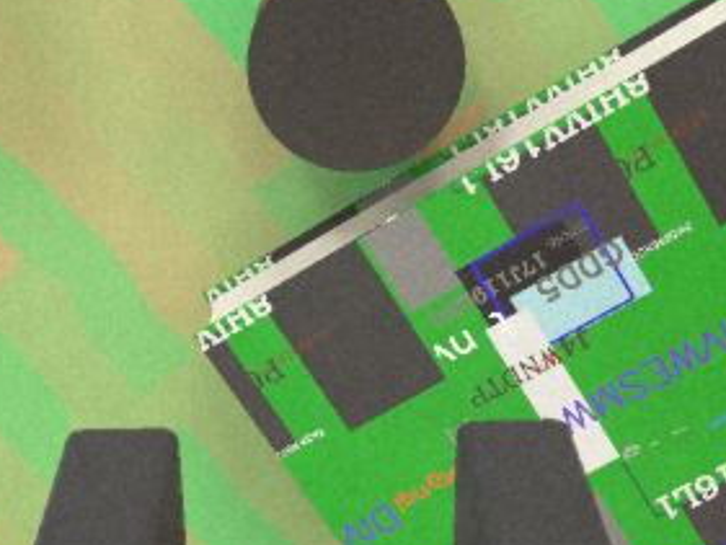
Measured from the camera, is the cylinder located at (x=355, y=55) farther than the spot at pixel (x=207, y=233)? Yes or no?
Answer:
no
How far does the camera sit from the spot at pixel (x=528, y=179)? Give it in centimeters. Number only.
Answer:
21.6
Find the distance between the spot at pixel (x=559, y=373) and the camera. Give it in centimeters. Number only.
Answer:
22.9
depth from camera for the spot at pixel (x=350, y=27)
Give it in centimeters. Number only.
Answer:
20.4
